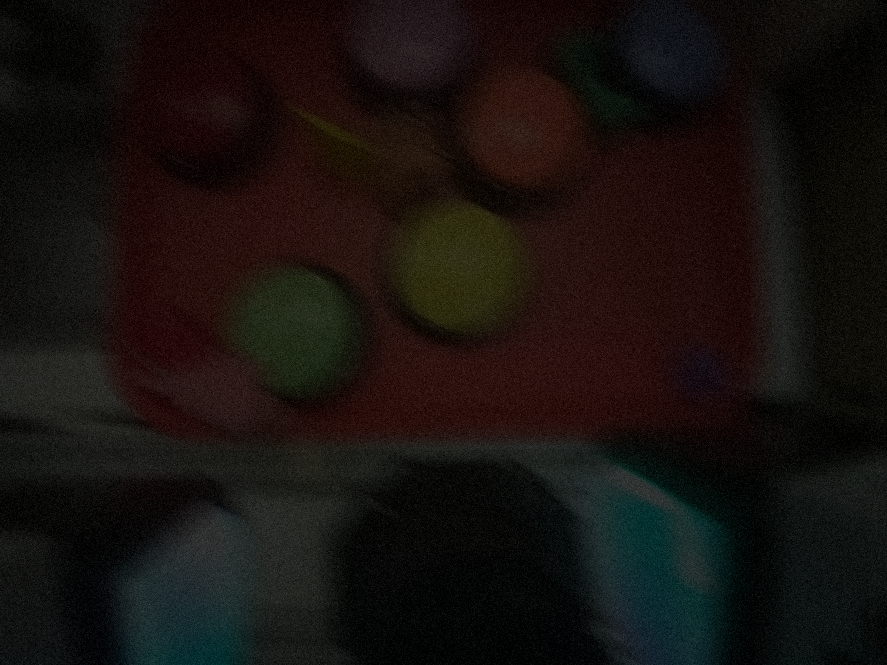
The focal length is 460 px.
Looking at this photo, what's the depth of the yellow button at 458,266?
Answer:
around 25.5 centimetres
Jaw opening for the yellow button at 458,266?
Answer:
around 8.1 centimetres
